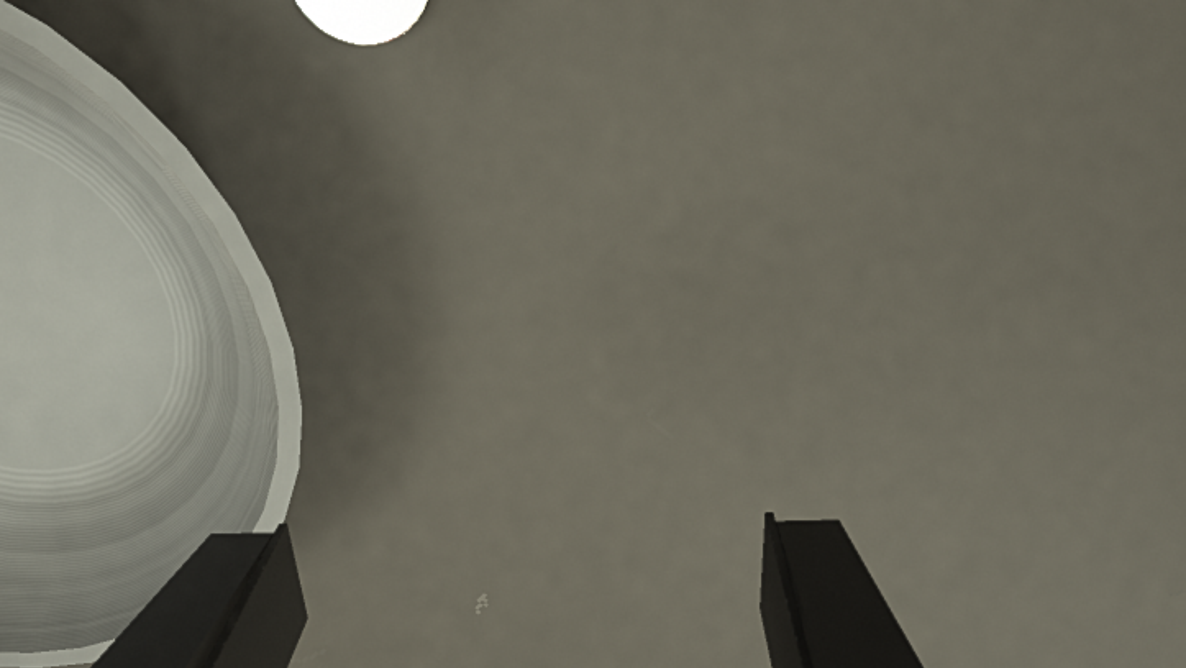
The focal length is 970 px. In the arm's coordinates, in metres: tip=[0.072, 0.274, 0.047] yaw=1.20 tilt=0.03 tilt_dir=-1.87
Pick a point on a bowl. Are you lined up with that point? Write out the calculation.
Bowl: pixel (81, 350)
Going straight down, the gripper lands at: (569, 343)
Error right in the image ≈ -0.072 m
Error up in the image ≈ 0.002 m
Image right, in the arm's axes = (cos(yaw), sin(yaw)) = (cos(1.20), sin(1.20)) = (0.362, 0.932)
Image up, in the arm's axes = (-sin(yaw), cos(yaw)) = (-0.932, 0.362)
Move = error right × image right + error up × image up = -0.072 × (0.362, 0.932) + 0.002 × (-0.932, 0.362) = (-0.028, -0.066) m
Goal = tip + move = (0.072, 0.274) + (-0.028, -0.066) = (0.044, 0.208) m
Length of the move = √((-0.028)² + (-0.066)²) = 0.072 m
Lined up (within 0.02 m)? 0.072 ≥ 0.02, so no
